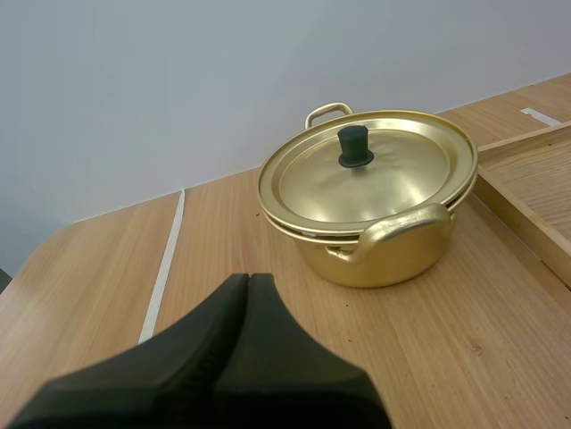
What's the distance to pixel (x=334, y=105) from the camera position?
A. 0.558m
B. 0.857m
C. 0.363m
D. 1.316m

C

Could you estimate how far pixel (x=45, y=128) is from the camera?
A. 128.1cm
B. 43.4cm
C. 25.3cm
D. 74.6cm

B

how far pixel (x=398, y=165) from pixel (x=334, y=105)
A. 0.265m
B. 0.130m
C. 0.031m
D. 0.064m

B

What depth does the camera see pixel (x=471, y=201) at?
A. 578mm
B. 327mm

B

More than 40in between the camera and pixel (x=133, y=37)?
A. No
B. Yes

A

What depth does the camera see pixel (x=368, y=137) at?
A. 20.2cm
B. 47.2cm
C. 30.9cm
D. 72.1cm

C

